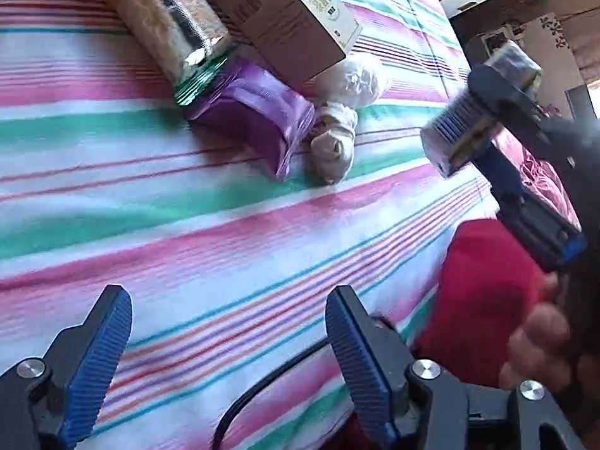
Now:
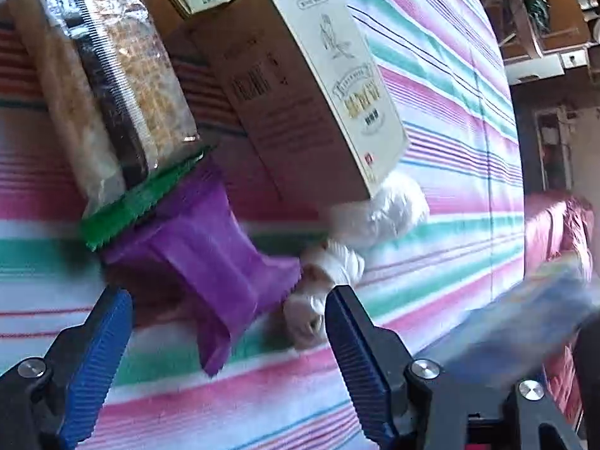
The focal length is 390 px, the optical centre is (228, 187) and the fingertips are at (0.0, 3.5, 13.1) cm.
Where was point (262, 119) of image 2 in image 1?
[261, 27]
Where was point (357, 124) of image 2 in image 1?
[324, 14]
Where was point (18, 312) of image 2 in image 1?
[141, 159]
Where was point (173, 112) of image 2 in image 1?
[212, 20]
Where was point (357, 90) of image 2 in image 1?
out of view
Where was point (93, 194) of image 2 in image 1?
[179, 70]
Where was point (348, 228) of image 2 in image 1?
[337, 89]
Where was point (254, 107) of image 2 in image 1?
[254, 20]
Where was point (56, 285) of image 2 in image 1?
[162, 139]
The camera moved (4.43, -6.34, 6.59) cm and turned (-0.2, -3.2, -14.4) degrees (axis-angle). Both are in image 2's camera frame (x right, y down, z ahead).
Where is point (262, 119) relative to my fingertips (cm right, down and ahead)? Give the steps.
Same point in image 1: (261, 27)
Lens distortion: too large to triangulate
Depth by eye ~ 16.7 cm
Right of the camera = (x - centre x) * depth / focal length = (262 - 228) * 16.7 / 390 = 1.5 cm
Down from the camera = (y - centre y) * depth / focal length = (119 - 187) * 16.7 / 390 = -2.9 cm
From the fingertips = (right, down, depth) - fingertips = (1.5, -2.9, 16.7) - (0.0, 3.5, 13.1) = (1.5, -6.4, 3.6) cm
If I closed now, would that point be between the fingertips? no
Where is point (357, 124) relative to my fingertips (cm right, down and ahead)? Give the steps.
Same point in image 1: (324, 14)
Lens distortion: too large to triangulate
Depth by eye ~ 15.0 cm
Right of the camera ~ 5.2 cm
Down from the camera ~ -2.5 cm
From the fingertips = (right, down, depth) - fingertips = (5.2, -2.5, 15.0) - (0.0, 3.5, 13.1) = (5.2, -6.0, 1.9) cm
If I closed now, would that point be between the fingertips? no
